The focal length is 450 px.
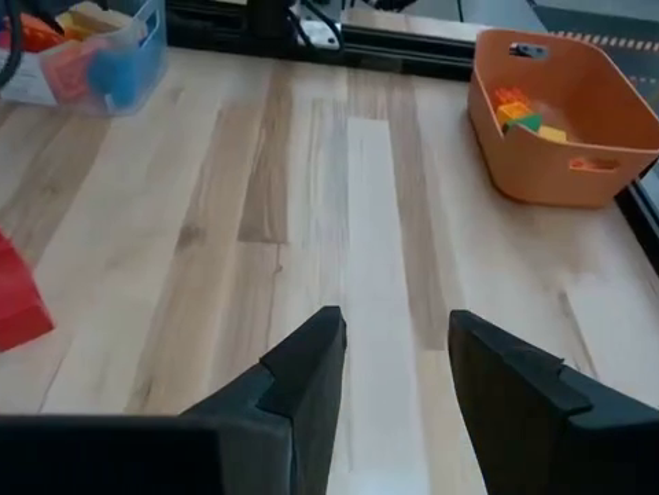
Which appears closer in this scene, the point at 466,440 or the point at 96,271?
the point at 466,440

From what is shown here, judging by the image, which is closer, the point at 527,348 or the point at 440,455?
the point at 527,348

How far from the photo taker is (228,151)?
16.43 inches

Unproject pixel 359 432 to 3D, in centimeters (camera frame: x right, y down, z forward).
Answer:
(1.8, 10.9, 26.2)

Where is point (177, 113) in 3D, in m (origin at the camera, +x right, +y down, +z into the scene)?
(-0.148, -0.131, 0.447)

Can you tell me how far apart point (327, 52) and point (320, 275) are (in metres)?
0.318

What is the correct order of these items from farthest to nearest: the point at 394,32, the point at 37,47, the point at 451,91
1. the point at 394,32
2. the point at 451,91
3. the point at 37,47

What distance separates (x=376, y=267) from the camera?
0.344 metres

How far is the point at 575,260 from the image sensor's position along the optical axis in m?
0.370

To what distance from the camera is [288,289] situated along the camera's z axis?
32.4 cm

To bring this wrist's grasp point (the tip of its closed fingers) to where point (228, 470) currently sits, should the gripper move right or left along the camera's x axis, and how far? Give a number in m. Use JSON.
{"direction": "left", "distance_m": 0.026}

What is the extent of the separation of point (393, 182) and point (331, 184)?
5.8 cm

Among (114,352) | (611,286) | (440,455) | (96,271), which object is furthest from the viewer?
(611,286)

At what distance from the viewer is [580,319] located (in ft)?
1.080

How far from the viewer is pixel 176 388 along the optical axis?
27.1 cm

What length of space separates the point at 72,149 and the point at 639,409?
444mm

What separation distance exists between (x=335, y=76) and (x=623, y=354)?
40.7 centimetres

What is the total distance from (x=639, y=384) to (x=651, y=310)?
76mm

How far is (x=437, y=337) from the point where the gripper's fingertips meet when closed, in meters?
0.213

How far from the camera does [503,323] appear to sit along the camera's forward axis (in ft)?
1.053

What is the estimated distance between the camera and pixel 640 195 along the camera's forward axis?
1.325 ft

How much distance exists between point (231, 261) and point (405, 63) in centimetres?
35.0

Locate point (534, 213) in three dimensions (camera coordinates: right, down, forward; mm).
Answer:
(190, -31, 403)

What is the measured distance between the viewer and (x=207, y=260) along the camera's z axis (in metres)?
0.335

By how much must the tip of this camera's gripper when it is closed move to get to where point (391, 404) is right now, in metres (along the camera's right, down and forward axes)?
(0.022, 0.078, 0.167)

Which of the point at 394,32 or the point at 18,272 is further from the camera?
the point at 394,32

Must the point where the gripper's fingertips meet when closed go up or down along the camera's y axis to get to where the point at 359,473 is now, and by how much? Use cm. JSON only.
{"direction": "down", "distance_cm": 10.7}
